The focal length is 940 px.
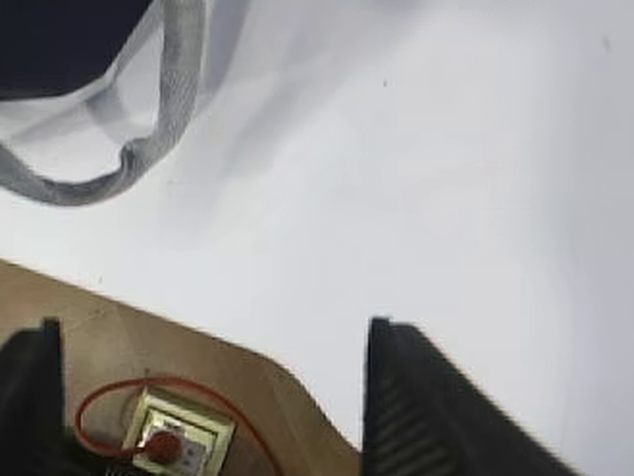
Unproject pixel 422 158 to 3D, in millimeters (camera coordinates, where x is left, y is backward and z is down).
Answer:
(-46, -422, -35)

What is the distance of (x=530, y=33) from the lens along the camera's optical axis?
1.407 feet

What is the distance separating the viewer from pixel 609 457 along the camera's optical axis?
1.286 ft

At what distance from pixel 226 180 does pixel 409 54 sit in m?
0.10

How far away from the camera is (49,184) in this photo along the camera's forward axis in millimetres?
365

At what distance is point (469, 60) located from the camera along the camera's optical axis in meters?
0.43

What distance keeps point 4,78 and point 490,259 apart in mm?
212

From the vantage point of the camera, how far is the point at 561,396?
0.40 m

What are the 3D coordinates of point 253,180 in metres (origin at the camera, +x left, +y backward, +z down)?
(0.029, -0.428, -0.026)

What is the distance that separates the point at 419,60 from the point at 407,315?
115mm

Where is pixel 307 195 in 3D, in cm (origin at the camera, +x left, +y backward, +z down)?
(0.4, -42.4, -1.9)

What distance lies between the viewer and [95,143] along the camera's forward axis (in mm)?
439

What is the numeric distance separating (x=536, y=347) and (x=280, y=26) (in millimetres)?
183

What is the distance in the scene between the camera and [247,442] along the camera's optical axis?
4.194 ft

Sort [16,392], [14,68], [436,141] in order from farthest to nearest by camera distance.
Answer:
1. [436,141]
2. [14,68]
3. [16,392]

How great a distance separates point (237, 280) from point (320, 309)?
0.128ft

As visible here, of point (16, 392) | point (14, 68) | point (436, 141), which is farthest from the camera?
point (436, 141)

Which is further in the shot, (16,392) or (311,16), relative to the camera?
(311,16)

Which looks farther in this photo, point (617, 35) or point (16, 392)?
point (617, 35)

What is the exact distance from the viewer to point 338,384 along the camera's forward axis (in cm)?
40.7

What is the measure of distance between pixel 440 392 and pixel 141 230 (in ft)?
1.12

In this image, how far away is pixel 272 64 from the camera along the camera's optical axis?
0.44m

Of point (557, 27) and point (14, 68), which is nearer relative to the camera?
point (14, 68)
